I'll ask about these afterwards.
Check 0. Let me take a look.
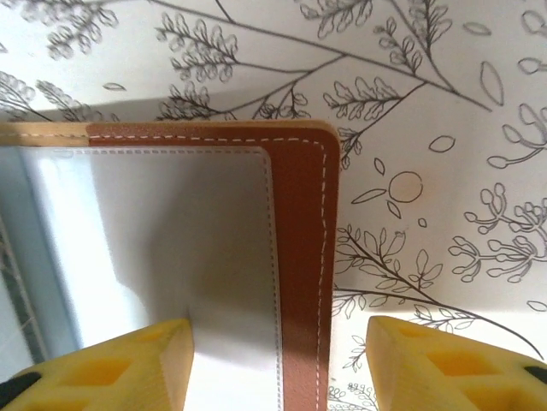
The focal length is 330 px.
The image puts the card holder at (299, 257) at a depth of 9.0 centimeters.
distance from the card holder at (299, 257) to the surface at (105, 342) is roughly 5.1 centimeters
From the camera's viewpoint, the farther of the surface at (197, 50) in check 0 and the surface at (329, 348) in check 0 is the surface at (329, 348) in check 0.
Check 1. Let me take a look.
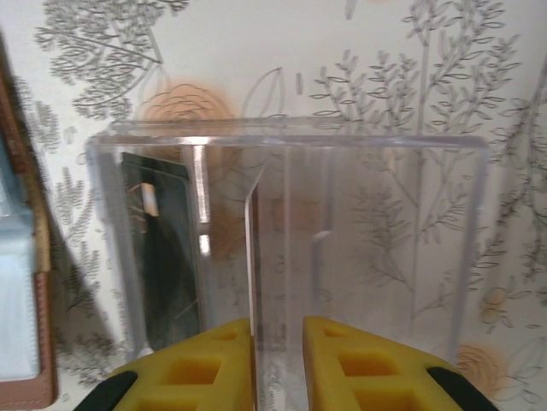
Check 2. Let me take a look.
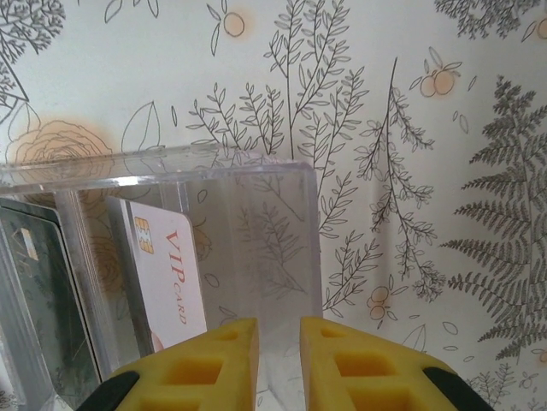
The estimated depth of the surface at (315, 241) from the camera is 15.7 centimeters.
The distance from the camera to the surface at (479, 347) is 19.0 centimeters.
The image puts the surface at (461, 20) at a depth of 14.2 centimeters.
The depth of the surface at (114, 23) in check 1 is 12.4 centimeters.
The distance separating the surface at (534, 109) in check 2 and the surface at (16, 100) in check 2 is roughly 22.5 centimeters.
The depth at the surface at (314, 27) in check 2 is 13.4 centimeters.
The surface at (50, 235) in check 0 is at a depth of 9.4 centimeters.
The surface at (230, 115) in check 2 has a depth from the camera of 13.8 centimeters.
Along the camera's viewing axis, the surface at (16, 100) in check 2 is 12.5 centimeters out.
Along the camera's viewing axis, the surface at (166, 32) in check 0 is 7.6 centimeters out.
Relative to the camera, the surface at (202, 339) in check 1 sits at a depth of 7.7 centimeters.
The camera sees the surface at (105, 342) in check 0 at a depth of 7.6 centimeters.
